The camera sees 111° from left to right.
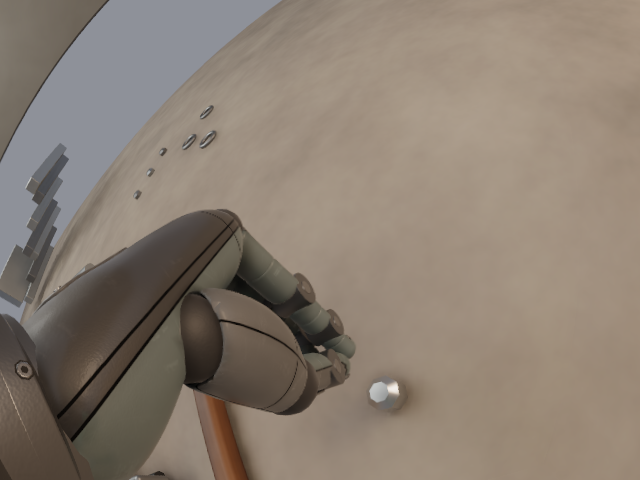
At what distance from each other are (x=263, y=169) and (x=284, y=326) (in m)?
0.484

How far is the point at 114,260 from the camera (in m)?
0.080

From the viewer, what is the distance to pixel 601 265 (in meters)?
0.191

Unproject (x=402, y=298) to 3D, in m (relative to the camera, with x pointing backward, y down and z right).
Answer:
(-0.285, 0.052, 0.074)

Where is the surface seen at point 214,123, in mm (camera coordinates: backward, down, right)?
(-902, -344, -312)

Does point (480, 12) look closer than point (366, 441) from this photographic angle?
No

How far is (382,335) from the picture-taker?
27.7 centimetres

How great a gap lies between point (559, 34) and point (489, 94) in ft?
0.591

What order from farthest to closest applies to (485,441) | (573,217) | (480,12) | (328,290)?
(480,12) > (328,290) > (573,217) > (485,441)

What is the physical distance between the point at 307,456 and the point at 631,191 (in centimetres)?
37.0

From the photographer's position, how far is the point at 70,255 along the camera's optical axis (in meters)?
1.435

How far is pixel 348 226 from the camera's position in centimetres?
37.0

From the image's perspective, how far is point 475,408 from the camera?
0.657 feet

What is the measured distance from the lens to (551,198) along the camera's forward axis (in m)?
0.243

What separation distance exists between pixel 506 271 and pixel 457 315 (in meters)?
0.055

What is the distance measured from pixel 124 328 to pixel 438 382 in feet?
0.761

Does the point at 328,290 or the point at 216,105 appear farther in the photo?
the point at 216,105

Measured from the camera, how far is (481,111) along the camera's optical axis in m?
0.342

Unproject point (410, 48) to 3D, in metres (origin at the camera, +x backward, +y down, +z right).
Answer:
(-0.511, -0.345, 0.163)

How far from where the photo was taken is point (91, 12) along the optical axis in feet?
4.723

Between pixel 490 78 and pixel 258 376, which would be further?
pixel 490 78

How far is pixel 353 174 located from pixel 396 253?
0.141m

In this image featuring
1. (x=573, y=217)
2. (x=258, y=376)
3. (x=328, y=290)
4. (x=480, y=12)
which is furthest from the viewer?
(x=480, y=12)
